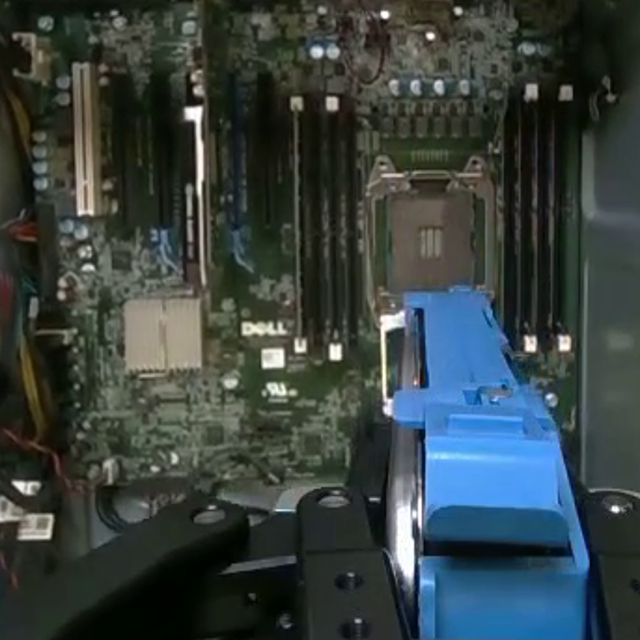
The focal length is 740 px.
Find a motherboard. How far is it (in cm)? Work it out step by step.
Pixel: (260, 172)
Opposite edges: (40, 249), (576, 214)
Span in the image = √((576 - 40)² + (249 - 214)²) = 537 px
Actual span ≈ 31.7 cm
Depth = focal length · actual span / span in the image = 740 · 31.7 / 537 = 43.7 cm
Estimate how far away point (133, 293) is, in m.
0.439
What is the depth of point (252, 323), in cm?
44.4
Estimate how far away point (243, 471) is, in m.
0.453
